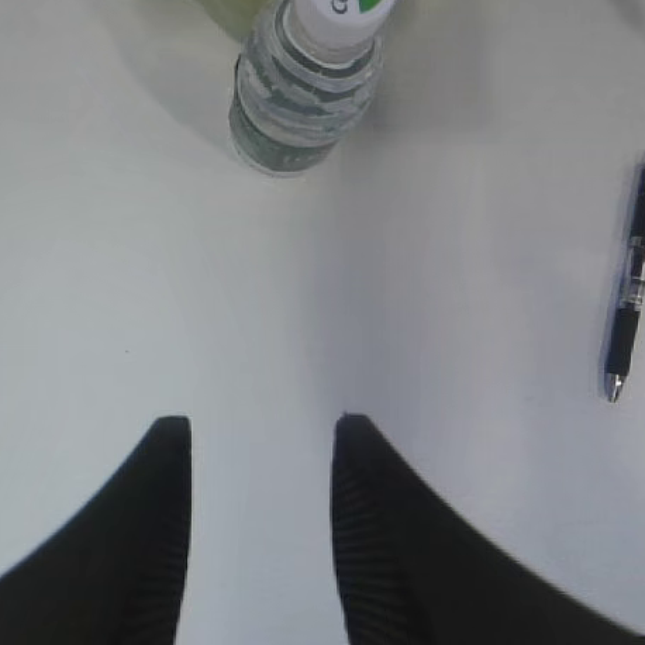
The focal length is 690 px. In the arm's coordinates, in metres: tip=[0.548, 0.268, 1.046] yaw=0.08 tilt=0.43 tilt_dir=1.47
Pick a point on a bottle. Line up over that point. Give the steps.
Bottle: pixel (309, 66)
Going straight down, the gripper lands at: (216, 371)
Gap right in the picture ≈ 0.028 m
Gap up in the picture ≈ 0.123 m
Picture right, in the arm's axes = (cos(yaw), sin(yaw)) = (cos(0.08), sin(0.08)) = (0.997, 0.080)
Picture up, in the arm's axes = (-sin(yaw), cos(yaw)) = (-0.080, 0.997)
Move = gap right · picture right + gap up · picture up = 0.028 · (0.997, 0.080) + 0.123 · (-0.080, 0.997) = (0.018, 0.125) m
New position = tip + move = (0.548, 0.268) + (0.018, 0.125) = (0.566, 0.393) m
Distance to move = √(0.018² + 0.125²) = 0.126 m
Lined up already (within 0.02 m)? 0.126 ≥ 0.02, so no
